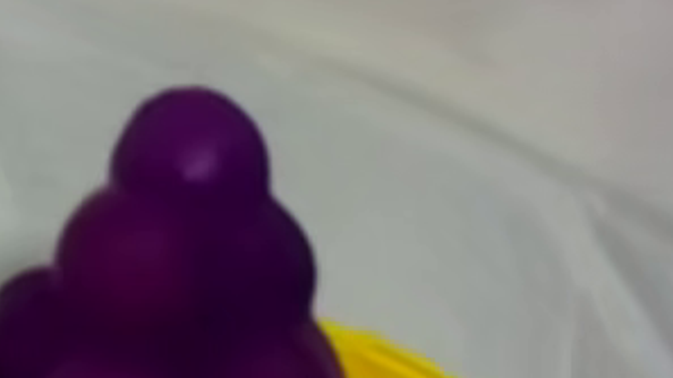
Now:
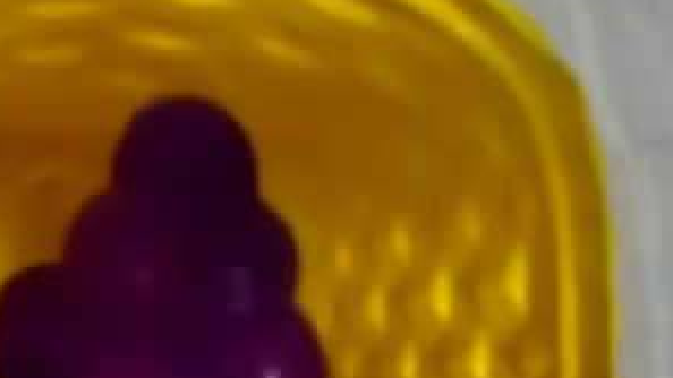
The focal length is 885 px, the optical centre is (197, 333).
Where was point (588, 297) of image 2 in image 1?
out of view
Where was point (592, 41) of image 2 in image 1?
out of view
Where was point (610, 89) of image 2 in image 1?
out of view
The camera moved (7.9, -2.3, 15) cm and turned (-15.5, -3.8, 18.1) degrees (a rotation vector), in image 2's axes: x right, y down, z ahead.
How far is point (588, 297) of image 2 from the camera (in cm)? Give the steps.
Same point in image 1: out of view, so can't triangulate
Depth by eye ≈ 14.7 cm
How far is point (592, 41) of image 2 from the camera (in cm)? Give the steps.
Same point in image 1: out of view, so can't triangulate
Depth by eye ≈ 25.0 cm
